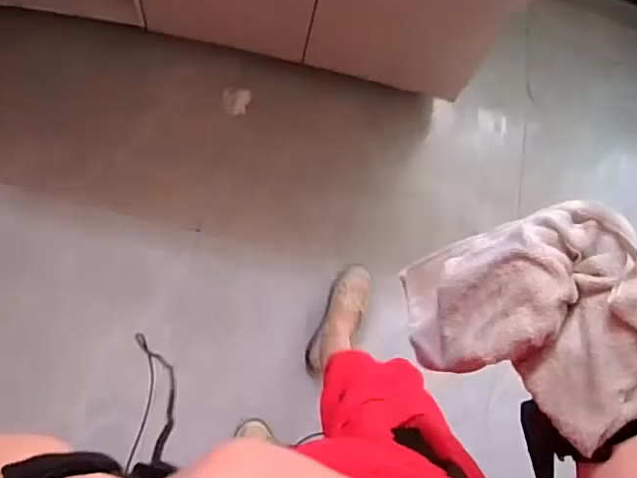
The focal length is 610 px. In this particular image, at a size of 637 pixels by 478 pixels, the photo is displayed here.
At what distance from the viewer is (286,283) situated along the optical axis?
1.461 meters

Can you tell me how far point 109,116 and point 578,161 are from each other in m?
1.317

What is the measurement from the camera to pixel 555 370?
448 millimetres

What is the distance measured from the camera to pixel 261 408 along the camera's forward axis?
1.397m

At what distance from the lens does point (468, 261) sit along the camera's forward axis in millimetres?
536

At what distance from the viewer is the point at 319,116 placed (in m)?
1.498

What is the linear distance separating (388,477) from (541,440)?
0.152 meters

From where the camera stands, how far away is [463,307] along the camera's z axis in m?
0.528

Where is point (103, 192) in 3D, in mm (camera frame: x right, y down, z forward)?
(-545, -115, 1470)

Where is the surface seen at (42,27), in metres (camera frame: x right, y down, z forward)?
(-0.703, -0.546, 1.378)

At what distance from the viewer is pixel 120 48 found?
1.433 meters

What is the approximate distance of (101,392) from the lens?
4.480ft

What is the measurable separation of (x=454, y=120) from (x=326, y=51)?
421 millimetres

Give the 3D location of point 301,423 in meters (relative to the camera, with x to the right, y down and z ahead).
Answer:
(-0.030, 0.445, 1.419)

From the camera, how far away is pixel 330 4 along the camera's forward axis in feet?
3.850
